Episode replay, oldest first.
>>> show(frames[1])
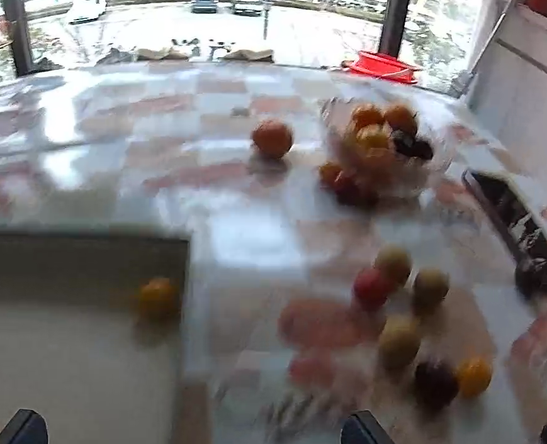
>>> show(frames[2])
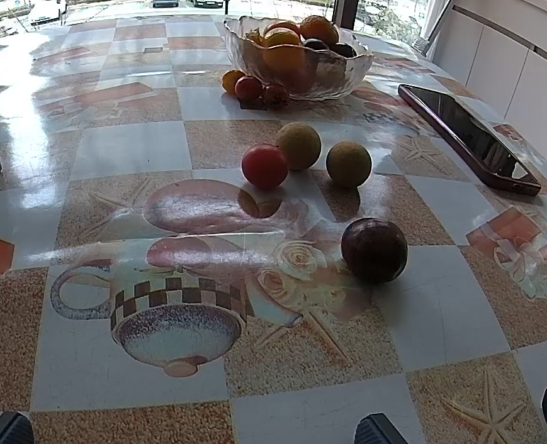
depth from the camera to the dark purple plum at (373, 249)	6 inches
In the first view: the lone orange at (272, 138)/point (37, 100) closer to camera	The lone orange at (272, 138)
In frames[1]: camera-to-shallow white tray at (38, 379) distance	6 inches
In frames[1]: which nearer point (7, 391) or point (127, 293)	Point (7, 391)
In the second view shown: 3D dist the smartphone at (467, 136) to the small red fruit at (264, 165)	8 inches
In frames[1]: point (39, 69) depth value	57 inches
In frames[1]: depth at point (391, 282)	10 inches
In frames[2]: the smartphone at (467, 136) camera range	12 inches
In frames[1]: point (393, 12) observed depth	63 inches
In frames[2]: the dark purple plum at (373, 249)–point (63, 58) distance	15 inches
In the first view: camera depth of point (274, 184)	13 inches
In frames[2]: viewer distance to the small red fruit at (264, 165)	7 inches
